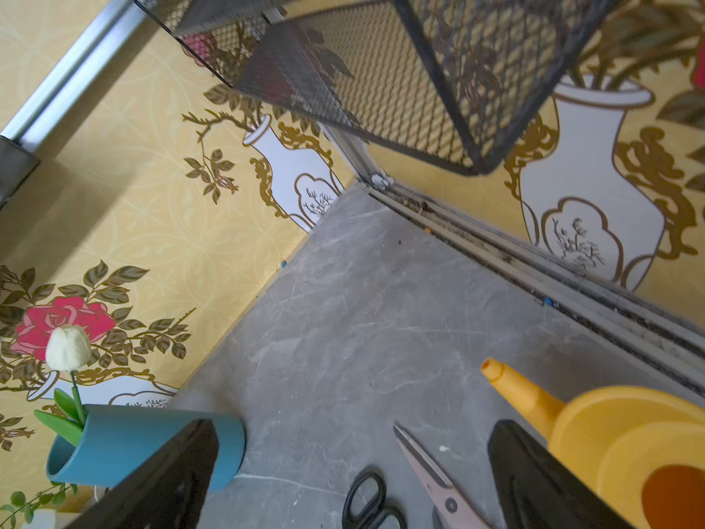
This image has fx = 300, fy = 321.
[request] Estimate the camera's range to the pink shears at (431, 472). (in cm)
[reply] It's about 31.7 cm away.
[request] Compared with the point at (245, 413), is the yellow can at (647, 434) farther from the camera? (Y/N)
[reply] N
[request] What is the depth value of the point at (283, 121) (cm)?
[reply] 52.4 cm, roughly.
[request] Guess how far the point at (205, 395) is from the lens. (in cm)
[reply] Close to 56.3 cm.
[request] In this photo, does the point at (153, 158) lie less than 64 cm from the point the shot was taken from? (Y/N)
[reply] Y
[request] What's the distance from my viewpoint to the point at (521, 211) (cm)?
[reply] Estimated at 37.6 cm.
